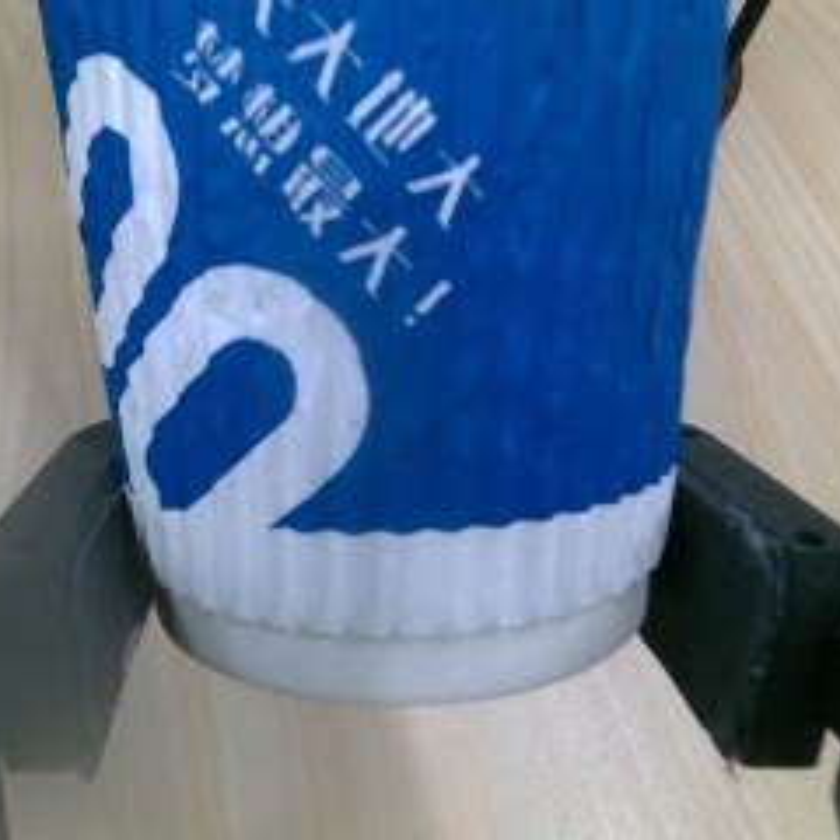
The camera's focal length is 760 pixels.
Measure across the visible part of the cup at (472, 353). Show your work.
Physical size ≈ 5.2 cm
Edges: (103, 353), (684, 353)
Size in the image = 684 - 103 = 581 px
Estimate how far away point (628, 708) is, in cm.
17.7
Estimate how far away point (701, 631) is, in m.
0.08
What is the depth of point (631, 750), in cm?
17.3
